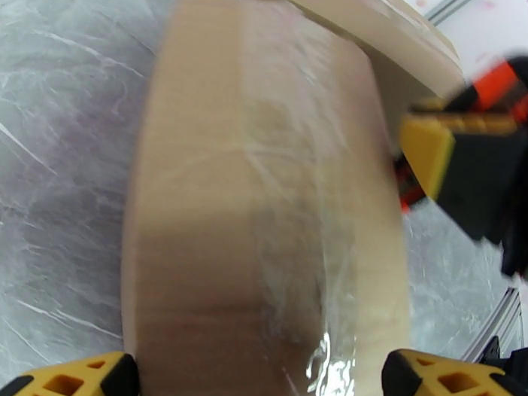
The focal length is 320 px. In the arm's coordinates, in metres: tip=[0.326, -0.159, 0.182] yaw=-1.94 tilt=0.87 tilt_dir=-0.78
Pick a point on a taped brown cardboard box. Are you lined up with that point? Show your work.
Taped brown cardboard box: pixel (265, 262)
Where the gripper would land if lowered straight down: (253, 363)
Error right in the picture ≈ 0.004 m
Error up in the picture ≈ 0.037 m
Picture right, in the arm's axes = (cos(yaw), sin(yaw)) = (cos(-1.94), sin(-1.94)) = (-0.361, -0.933)
Picture up, in the arm's axes = (-sin(yaw), cos(yaw)) = (0.933, -0.361)
Move = error right × picture right + error up × picture up = 0.004 × (-0.361, -0.933) + 0.037 × (0.933, -0.361) = (0.033, -0.017) m
New position = tip + move = (0.326, -0.159) + (0.033, -0.017) = (0.359, -0.176) m
Length of the move = √(0.033² + (-0.017)²) = 0.037 m
Lined up (within 0.02 m)? 0.037 ≥ 0.02, so no
